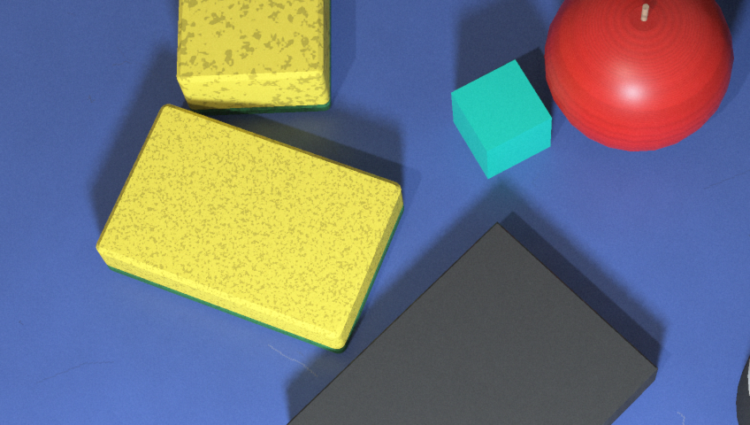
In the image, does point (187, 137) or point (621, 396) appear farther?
point (187, 137)

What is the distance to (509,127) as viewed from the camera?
72.4cm

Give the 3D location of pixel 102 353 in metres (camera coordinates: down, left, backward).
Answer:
(0.059, 0.114, -0.735)

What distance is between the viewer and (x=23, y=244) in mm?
755

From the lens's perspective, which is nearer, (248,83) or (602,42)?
(602,42)

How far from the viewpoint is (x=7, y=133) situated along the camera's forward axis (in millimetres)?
774

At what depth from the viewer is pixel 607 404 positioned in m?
0.690

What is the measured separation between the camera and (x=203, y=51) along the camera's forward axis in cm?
73.9

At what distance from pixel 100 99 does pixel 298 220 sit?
11.8cm

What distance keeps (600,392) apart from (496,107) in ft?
0.412

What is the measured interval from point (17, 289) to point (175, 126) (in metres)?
0.097

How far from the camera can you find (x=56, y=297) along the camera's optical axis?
0.745 m

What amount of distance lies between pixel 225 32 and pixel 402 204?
105 millimetres

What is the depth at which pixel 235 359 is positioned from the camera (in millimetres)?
730

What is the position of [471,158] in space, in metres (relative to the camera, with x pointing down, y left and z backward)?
(-0.023, -0.042, -0.753)

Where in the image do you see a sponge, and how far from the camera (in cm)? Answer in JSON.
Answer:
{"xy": [252, 227], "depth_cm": 72.2}

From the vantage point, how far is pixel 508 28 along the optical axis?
0.774 m
